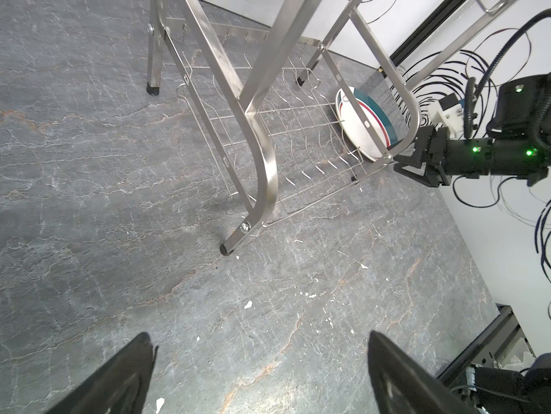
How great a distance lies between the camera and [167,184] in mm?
274

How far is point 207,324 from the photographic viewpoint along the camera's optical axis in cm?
24.2

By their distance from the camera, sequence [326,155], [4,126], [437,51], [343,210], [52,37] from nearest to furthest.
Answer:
[4,126] → [52,37] → [343,210] → [326,155] → [437,51]

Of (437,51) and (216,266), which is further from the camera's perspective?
(437,51)

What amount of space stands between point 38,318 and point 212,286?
5.78 inches

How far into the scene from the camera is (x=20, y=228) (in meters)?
0.191

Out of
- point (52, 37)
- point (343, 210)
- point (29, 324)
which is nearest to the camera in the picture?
point (29, 324)

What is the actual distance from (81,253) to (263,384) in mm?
224

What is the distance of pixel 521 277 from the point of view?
23.29 inches

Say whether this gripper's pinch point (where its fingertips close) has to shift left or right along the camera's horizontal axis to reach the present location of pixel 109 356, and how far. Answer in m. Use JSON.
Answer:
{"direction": "left", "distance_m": 0.139}

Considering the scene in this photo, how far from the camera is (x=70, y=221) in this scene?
0.211 meters

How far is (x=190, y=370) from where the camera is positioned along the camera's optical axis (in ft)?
0.719

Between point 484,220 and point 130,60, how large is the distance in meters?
0.841

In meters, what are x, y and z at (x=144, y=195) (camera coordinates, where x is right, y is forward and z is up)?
(-0.150, 0.256, 0.012)

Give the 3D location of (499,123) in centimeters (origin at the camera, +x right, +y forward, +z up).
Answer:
(33.7, 37.3, 11.7)

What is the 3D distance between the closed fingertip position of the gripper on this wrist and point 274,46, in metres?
0.145

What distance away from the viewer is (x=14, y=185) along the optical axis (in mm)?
199

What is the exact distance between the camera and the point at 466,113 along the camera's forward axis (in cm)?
37.2

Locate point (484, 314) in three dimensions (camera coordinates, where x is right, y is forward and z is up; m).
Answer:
(0.464, 0.543, -0.224)

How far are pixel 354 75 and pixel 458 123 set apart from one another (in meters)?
0.329

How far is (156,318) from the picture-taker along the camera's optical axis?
220 millimetres

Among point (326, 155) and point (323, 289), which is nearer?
point (323, 289)

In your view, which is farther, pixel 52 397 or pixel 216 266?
pixel 216 266

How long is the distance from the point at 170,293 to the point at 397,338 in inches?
13.87

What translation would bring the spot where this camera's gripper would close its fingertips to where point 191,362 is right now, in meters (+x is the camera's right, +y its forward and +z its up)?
(-0.076, 0.129, -0.091)

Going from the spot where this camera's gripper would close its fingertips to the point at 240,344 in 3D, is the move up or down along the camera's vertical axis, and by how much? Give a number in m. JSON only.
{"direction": "down", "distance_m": 0.089}
